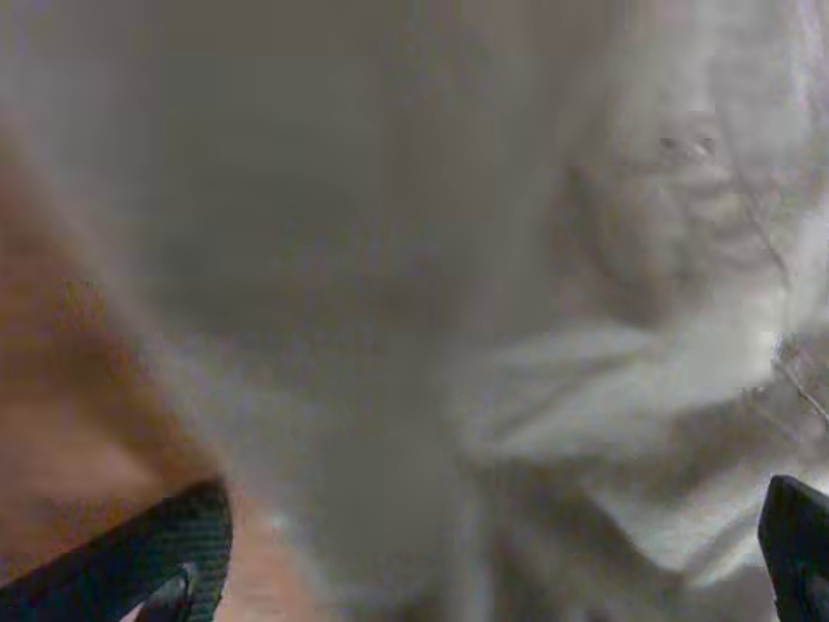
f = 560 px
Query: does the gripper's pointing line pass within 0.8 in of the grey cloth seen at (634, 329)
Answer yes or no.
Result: no
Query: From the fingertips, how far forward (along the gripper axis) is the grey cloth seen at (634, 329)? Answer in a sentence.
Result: Depth-wise, along the approach, the grey cloth seen at (634, 329) lies in front of the fingers by 0.064 m.
